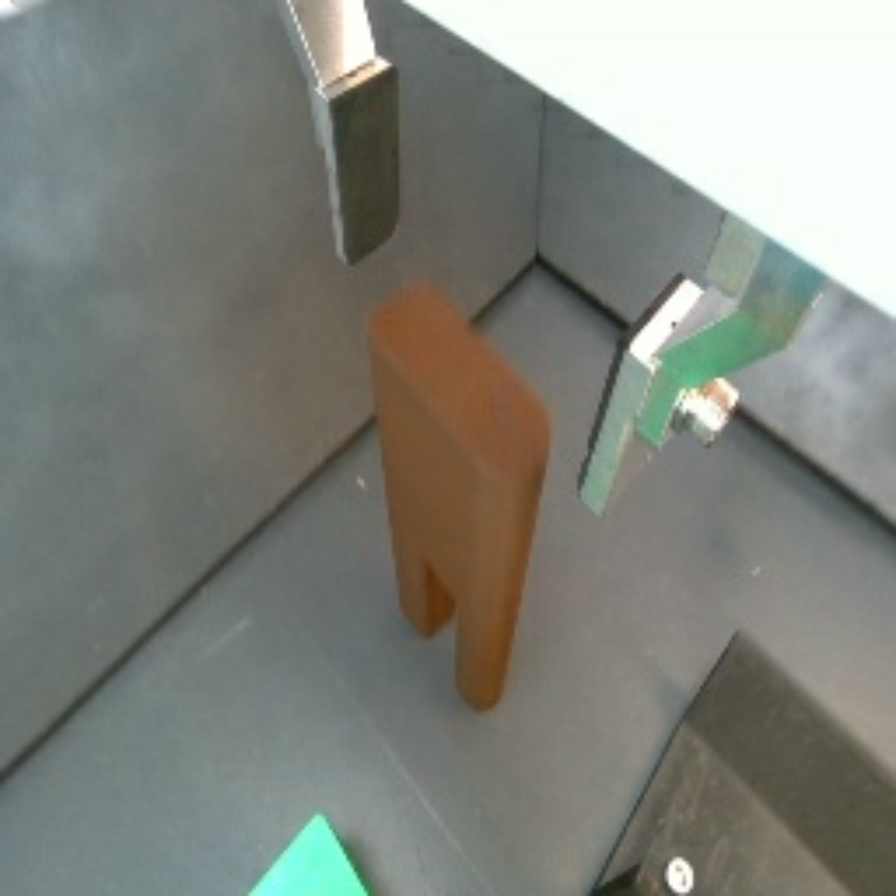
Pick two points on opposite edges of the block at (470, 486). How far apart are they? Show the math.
Physical span ≈ 14.7 cm
Edges: (449, 302), (495, 702)
Span in the image = √((495 − 449)² + (702 − 302)²) = 403 px
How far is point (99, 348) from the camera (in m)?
0.258
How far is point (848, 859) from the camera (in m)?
0.220
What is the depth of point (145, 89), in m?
0.264
